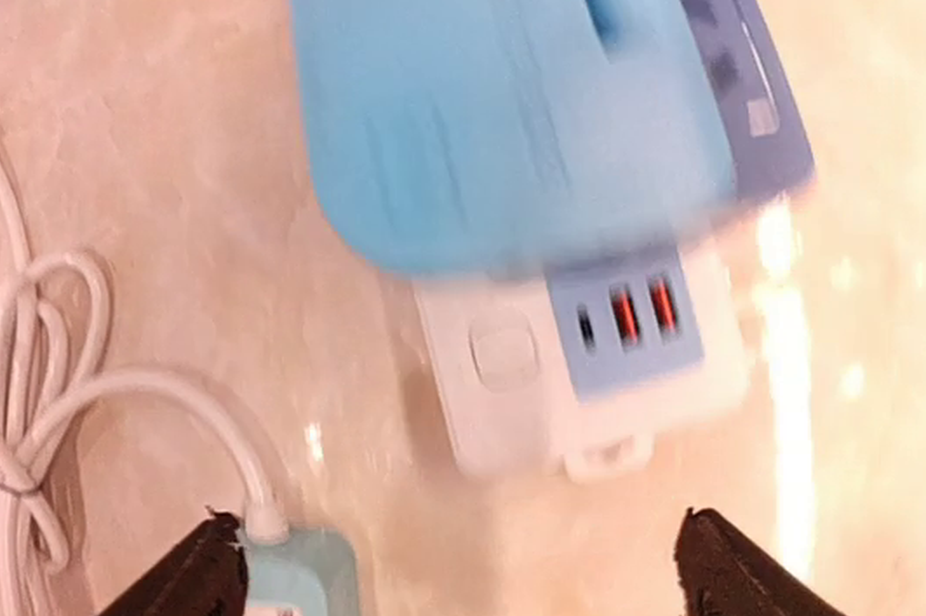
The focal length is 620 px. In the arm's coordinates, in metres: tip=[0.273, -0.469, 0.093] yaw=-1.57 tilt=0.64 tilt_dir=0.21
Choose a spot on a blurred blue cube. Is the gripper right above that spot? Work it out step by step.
Blurred blue cube: at (502, 72)
Where the gripper would land: (489, 485)
Gap right in the picture ~ 0.011 m
Gap up in the picture ~ 0.069 m
Picture right, in the arm's axes = (cos(yaw), sin(yaw)) = (cos(-1.57), sin(-1.57)) = (0.001, -1.000)
Picture up, in the arm's axes = (-sin(yaw), cos(yaw)) = (1.000, 0.001)
Move = gap right * picture right + gap up * picture up = 0.011 * (0.001, -1.000) + 0.069 * (1.000, 0.001) = (0.069, -0.011) m
New position = tip + move = (0.273, -0.469) + (0.069, -0.011) = (0.342, -0.480) m
Distance to move = sqrt(0.069**2 + (-0.011)**2) = 0.070 m
Lined up (within 0.02 m)? 0.070 >= 0.02, so no
